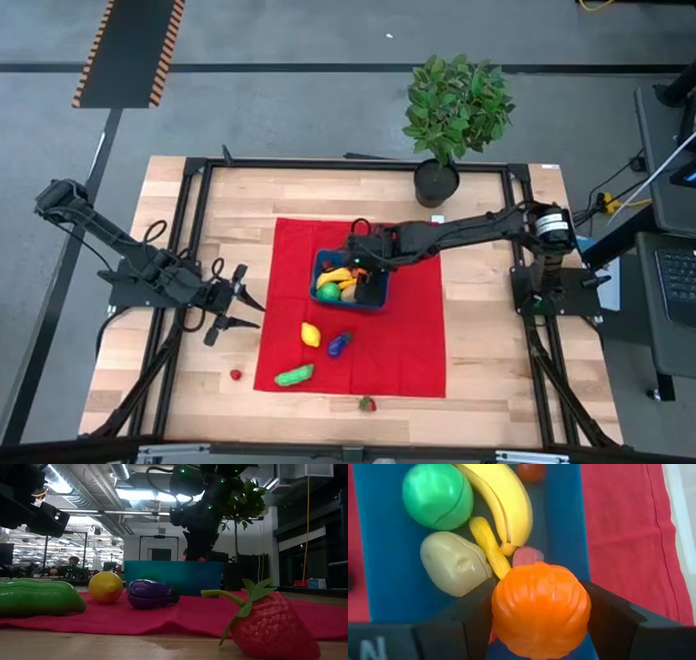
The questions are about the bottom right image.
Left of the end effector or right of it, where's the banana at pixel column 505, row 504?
Left
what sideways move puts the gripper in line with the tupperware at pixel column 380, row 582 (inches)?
3.6 in to the left
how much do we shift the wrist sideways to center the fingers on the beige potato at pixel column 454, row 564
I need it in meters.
0.060 m to the left
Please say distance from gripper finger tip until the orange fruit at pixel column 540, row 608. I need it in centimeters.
~3.1 cm
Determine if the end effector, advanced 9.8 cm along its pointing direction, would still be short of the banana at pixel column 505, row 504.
No
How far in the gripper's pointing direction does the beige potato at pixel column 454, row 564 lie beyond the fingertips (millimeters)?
~24 mm
